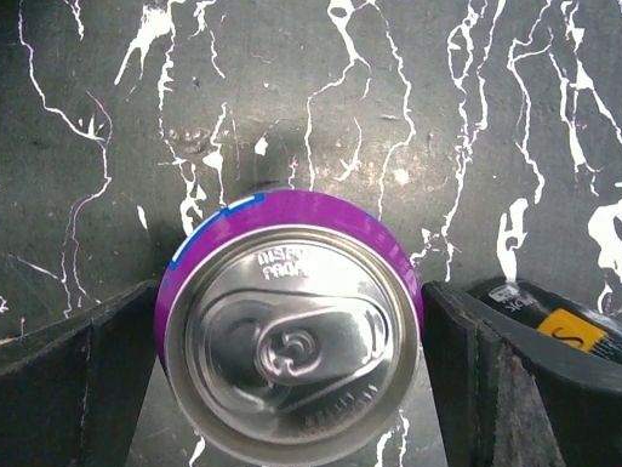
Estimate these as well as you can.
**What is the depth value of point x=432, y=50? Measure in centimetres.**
20.7 centimetres

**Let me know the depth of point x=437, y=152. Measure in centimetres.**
21.3 centimetres

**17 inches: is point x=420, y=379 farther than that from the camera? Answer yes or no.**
no

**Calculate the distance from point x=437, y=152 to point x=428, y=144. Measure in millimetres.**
5 millimetres

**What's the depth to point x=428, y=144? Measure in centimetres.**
21.2 centimetres

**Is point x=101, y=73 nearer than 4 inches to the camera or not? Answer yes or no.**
no

